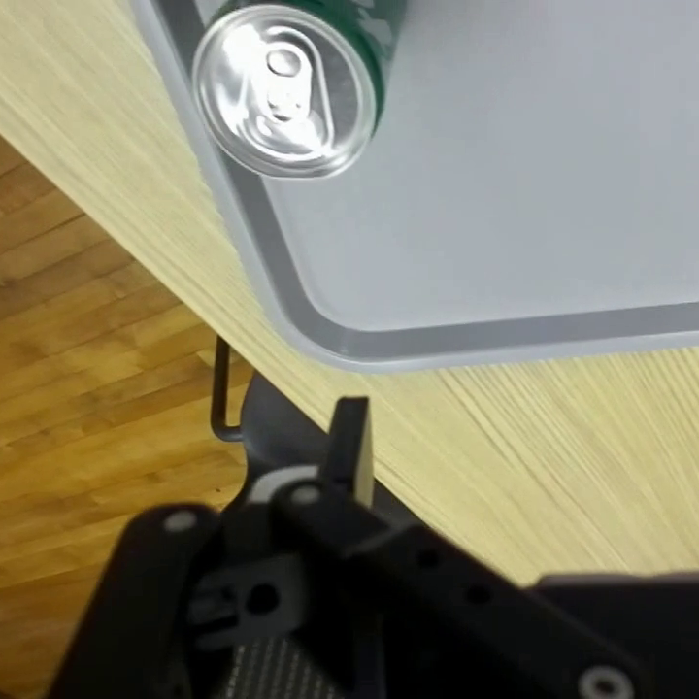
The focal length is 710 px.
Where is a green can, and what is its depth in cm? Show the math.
Pixel: (294, 54)
Edge pixels: (193, 89), (385, 89)
Span in the image = 385 - 193 = 192 px
Real span ≈ 5.7 cm
Depth = focal length * real span / span in the image = 710 * 5.7 / 192 = 21.1 cm
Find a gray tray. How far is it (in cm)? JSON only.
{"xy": [605, 192], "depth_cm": 34.7}
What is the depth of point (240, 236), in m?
0.36
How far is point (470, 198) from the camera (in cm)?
35.3
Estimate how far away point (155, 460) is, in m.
1.73
